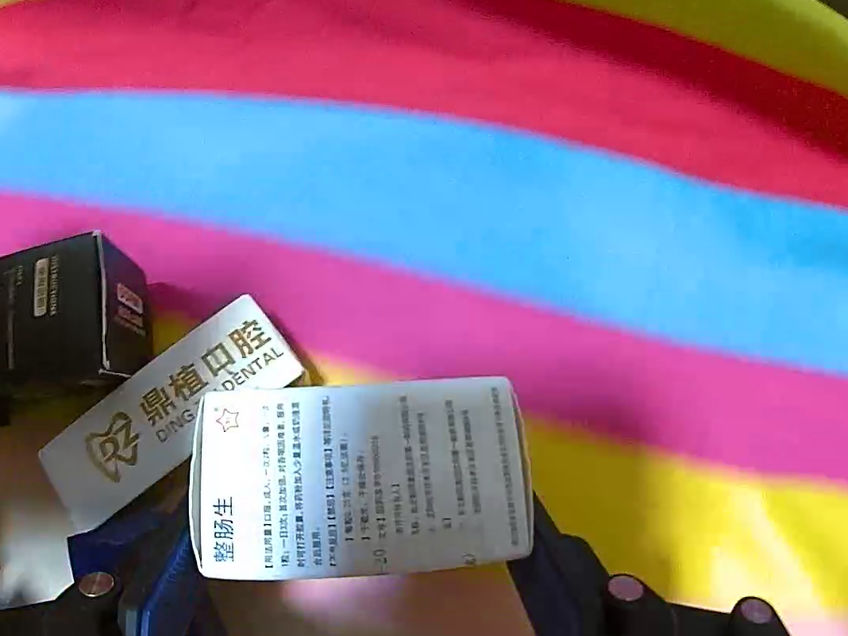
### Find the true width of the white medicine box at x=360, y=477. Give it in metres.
0.039m.

